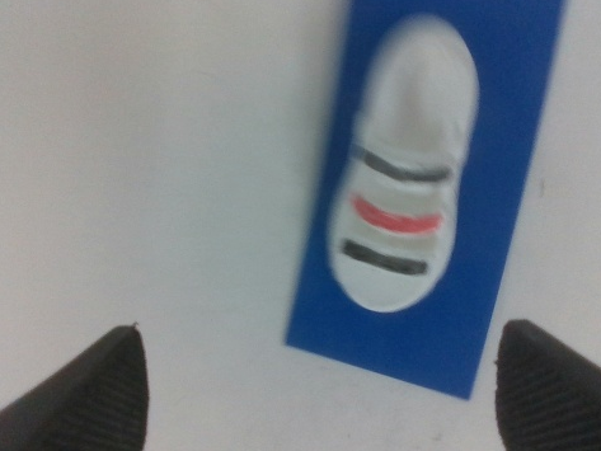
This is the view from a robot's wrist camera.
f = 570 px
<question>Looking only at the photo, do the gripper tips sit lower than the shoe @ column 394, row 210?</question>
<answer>yes</answer>
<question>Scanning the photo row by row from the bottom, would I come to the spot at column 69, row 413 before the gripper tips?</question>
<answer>yes</answer>
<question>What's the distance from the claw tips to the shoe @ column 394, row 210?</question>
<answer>14.8 centimetres</answer>
